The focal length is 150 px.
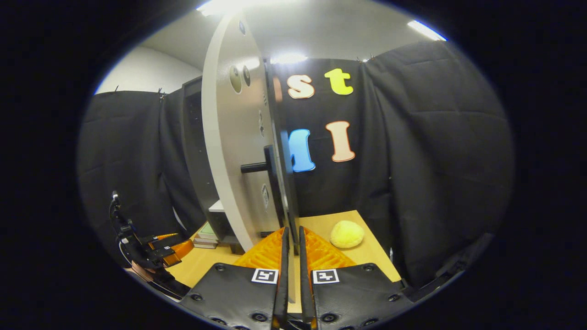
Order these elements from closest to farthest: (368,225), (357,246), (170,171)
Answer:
(357,246)
(170,171)
(368,225)

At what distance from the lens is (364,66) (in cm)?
84.0

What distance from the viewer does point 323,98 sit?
0.928 meters

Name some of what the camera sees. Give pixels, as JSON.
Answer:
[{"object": "dark handle", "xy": [257, 167]}]

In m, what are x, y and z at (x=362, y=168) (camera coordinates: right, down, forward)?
(0.485, -0.001, 0.956)

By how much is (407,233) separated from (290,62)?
5.371 ft

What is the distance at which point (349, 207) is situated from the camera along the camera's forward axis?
1.023 m

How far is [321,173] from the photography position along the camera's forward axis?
0.991m

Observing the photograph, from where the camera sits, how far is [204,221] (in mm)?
837

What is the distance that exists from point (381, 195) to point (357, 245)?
50.6 cm

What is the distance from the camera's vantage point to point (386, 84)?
0.712 m

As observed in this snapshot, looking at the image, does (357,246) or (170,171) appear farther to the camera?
(170,171)

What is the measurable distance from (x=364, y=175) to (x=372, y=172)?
0.065 metres

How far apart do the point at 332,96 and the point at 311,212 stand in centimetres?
99.1

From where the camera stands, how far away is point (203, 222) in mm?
835

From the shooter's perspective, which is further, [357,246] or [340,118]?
[340,118]

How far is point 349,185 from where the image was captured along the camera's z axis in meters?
0.997

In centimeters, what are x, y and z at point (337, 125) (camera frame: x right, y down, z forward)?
(30.2, -34.0, 94.7)
